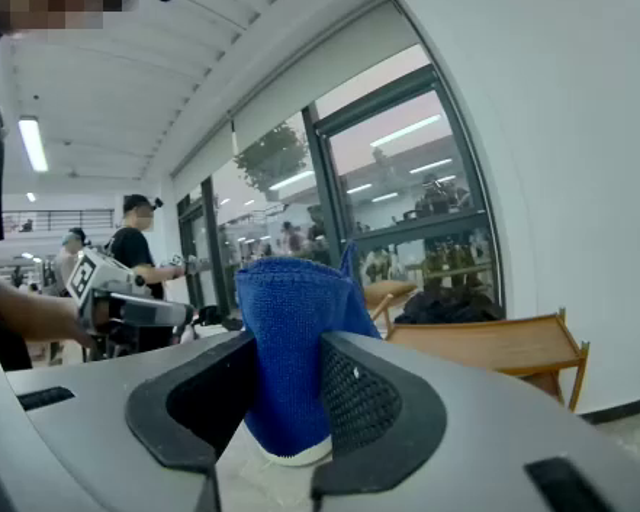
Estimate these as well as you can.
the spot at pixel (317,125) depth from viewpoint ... 1353 mm
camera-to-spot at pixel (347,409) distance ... 85 mm
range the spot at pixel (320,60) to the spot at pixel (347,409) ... 1801 mm
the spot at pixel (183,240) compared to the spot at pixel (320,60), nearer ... the spot at pixel (320,60)
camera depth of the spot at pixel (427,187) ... 1128 mm
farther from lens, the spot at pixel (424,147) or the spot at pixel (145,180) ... the spot at pixel (145,180)
